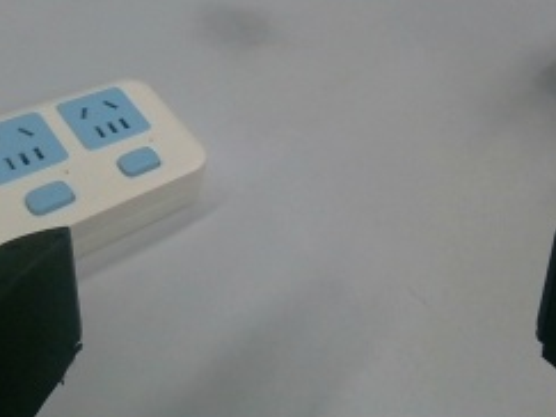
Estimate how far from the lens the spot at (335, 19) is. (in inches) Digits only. 15.5
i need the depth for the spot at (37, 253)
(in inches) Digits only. 3.1
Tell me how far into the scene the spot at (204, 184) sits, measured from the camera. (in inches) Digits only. 10.5
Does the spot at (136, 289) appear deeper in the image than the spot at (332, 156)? No
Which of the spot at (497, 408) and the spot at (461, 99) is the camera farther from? spot at (461, 99)
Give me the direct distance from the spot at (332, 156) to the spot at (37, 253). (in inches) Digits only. 9.4
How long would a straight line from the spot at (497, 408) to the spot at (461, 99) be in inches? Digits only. 8.8
